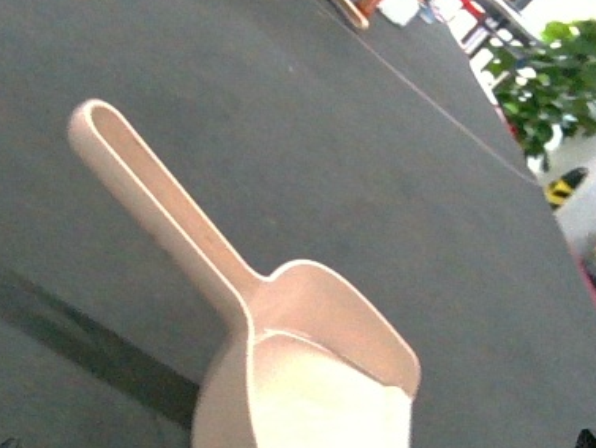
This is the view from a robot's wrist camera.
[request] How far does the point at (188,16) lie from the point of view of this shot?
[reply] 80.6 cm
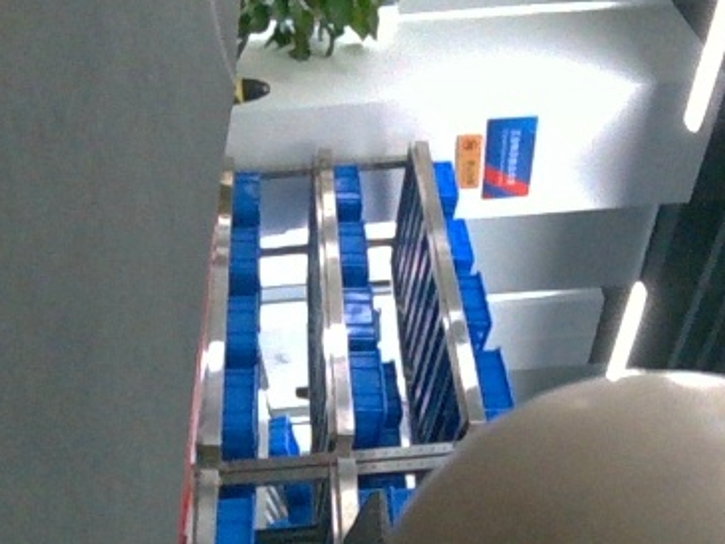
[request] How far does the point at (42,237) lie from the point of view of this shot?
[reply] 44.5 cm
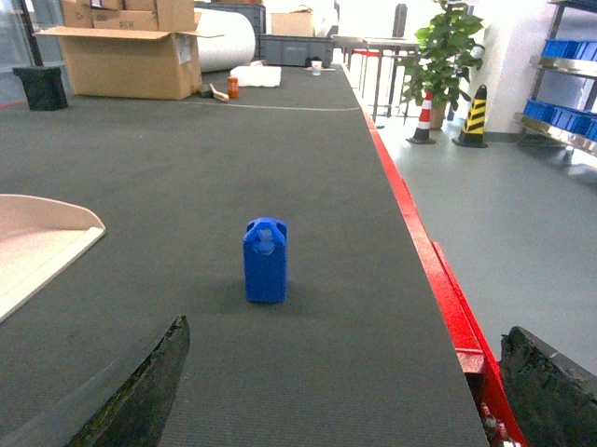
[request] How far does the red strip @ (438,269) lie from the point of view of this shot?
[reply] 49.9 cm
